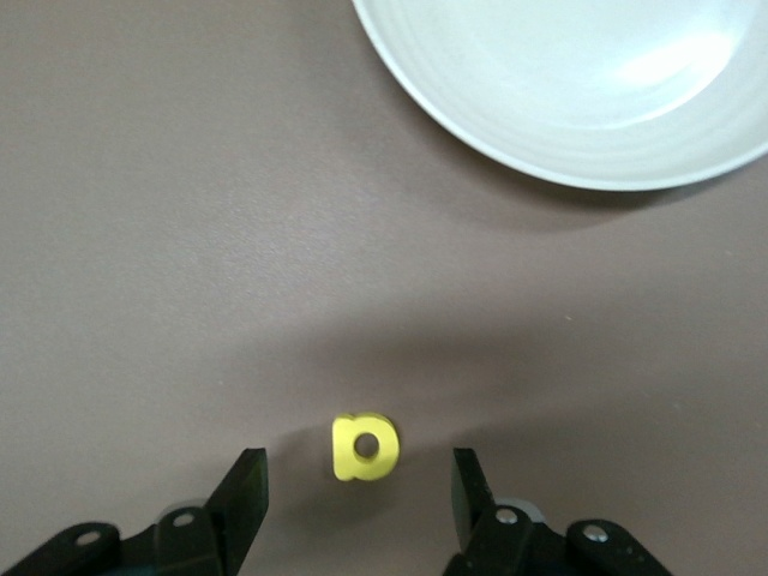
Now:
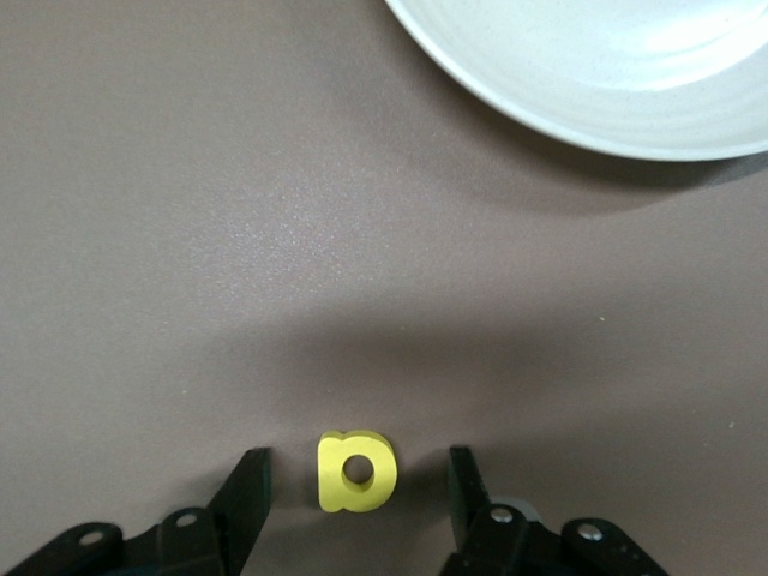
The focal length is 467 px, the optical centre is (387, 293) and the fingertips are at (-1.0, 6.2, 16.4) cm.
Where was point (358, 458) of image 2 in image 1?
[366, 435]
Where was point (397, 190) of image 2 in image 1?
[396, 212]
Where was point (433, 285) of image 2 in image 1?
[427, 291]
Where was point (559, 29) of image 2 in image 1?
[530, 78]
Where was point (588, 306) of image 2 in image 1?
[561, 308]
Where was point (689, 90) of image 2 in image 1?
[637, 128]
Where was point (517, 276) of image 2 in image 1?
[497, 283]
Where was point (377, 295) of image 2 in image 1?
[380, 300]
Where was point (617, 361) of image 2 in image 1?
[595, 356]
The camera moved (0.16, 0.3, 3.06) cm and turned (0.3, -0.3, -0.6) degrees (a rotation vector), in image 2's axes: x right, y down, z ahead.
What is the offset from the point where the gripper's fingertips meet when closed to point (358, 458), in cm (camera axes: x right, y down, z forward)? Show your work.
Match in image 1: (366, 435)
Lens distortion: small
With the camera's turn undone = (366, 435) rotated by (-0.3, 0.3, 0.6) degrees = (367, 437)
Parallax in y = 437 − 458 = -21 px
Pixels from centre = 437 − 293 = 144 px
Depth = (focal length × move down − pixels from centre × move ahead) / parallax = (467 × 0.3 − 144 × 3.06) / (-21) = (140.1 − 440.64) / (-21) = -300.54 / (-21) = 14.3 cm
Right of the camera = (x − centre x) × depth / focal length = (358 − 387) × 14.3 / 467 = -0.9 cm
Down from the camera = (y − centre y) × depth / focal length = (458 − 293) × 14.3 / 467 = 5.1 cm
From the fingertips = (right, down, depth) − fingertips = (-0.9, 5.1, 14.3) − (-1.0, 6.2, 16.4) = (0.1, -1.1, -2.1) cm
Between the fingers? maybe
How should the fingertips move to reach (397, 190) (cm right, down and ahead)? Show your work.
Match in image 1: (396, 212)
Lens distortion: small
With the camera's turn undone = (396, 212) rotated by (-0.3, 0.3, 0.6) degrees = (399, 215)
Parallax in y = 215 − 190 = 25 px
Pixels from centre = 215 − 293 = -78 px
Depth = (focal length × move down − pixels from centre × move ahead) / parallax = (467 × 0.3 − (-78) × 3.06) / 25 = (140.1 − (-238.68)) / 25 = 378.78 / 25 = 15.2 cm
Right of the camera = (x − centre x) × depth / focal length = (397 − 387) × 15.2 / 467 = 0.3 cm
Down from the camera = (y − centre y) × depth / focal length = (190 − 293) × 15.2 / 467 = -3.4 cm
From the fingertips = (right, down, depth) − fingertips = (0.3, -3.4, 15.2) − (-1.0, 6.2, 16.4) = (1.3, -9.6, -1.2) cm
Between the fingers? no
